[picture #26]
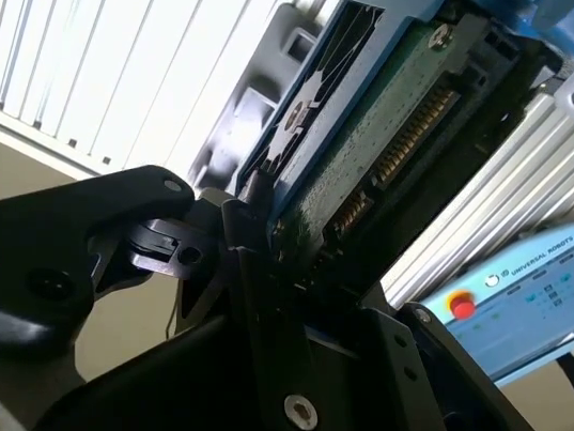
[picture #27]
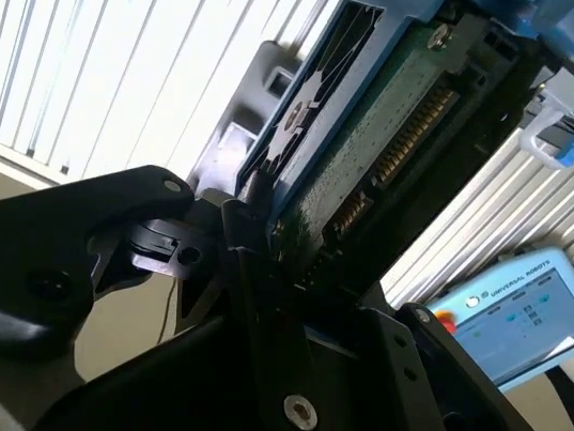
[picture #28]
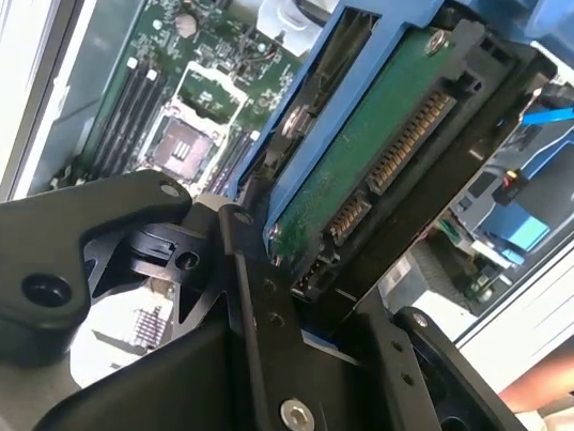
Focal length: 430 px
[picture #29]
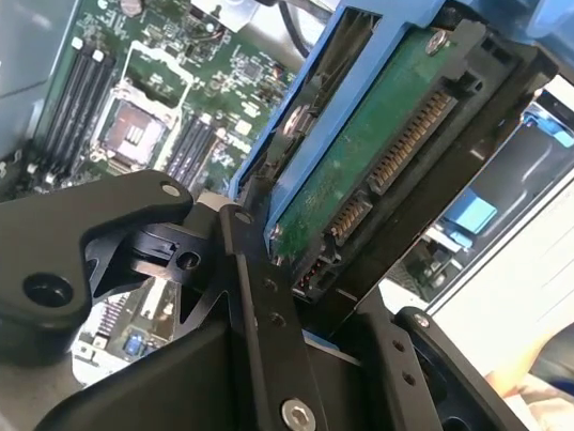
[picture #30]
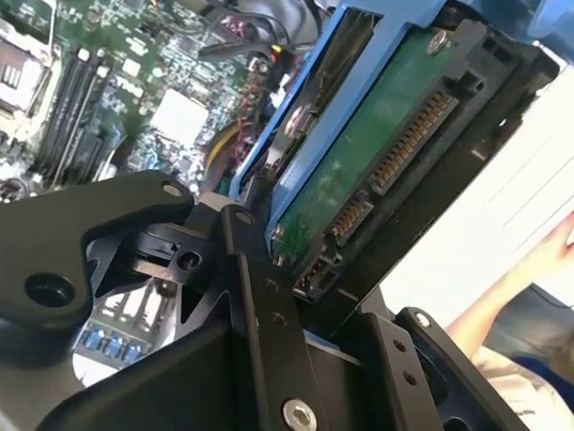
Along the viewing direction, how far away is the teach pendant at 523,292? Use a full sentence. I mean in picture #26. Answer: The distance from the camera to the teach pendant at 523,292 is 55.5 cm.
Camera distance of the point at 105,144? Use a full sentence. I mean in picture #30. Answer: The camera sees the point at 105,144 at a depth of 44.6 cm.
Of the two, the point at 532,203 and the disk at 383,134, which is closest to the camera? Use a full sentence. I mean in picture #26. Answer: From the camera's viewpoint, the closer of the point at 532,203 and the disk at 383,134 is the disk at 383,134.
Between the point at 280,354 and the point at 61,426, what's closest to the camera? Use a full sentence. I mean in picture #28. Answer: For the point at 280,354 versus the point at 61,426, closer to the camera is the point at 61,426.
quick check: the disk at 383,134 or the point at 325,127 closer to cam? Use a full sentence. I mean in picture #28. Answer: Weighing the disk at 383,134 against the point at 325,127 for camera distance, the nearer is the disk at 383,134.
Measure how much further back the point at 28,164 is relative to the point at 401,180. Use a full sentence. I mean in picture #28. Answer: The additional distance from the camera to the point at 28,164, beyond the point at 401,180, is 22.7 cm.
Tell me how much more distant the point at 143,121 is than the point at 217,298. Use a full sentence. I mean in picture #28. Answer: From the viewpoint, the point at 143,121 is farther than the point at 217,298 by approximately 35.6 cm.
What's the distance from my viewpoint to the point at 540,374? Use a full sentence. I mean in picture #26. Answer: The range from the camera to the point at 540,374 is 184.0 cm.
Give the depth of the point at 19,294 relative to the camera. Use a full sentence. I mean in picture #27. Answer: Along the camera's viewing axis, the point at 19,294 is 6.3 cm out.
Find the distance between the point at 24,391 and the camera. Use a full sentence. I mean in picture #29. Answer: The point at 24,391 lies at roughly 5.9 cm from the camera.
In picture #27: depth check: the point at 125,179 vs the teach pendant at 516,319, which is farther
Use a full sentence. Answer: Out of the point at 125,179 and the teach pendant at 516,319, the one further from the camera is the teach pendant at 516,319.
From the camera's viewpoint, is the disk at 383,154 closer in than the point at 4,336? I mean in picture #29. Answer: no
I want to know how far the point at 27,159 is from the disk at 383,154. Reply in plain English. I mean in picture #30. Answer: Straight-line distance, the point at 27,159 to the disk at 383,154: 46.8 cm.
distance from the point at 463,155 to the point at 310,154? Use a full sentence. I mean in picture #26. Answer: Going straight from the point at 463,155 to the point at 310,154 covers 4.5 cm.
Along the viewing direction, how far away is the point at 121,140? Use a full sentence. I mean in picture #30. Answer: The photo places the point at 121,140 at a depth of 44.4 cm.
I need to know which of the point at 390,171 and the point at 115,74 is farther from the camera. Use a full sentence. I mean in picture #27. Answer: Out of the point at 390,171 and the point at 115,74, the one further from the camera is the point at 115,74.
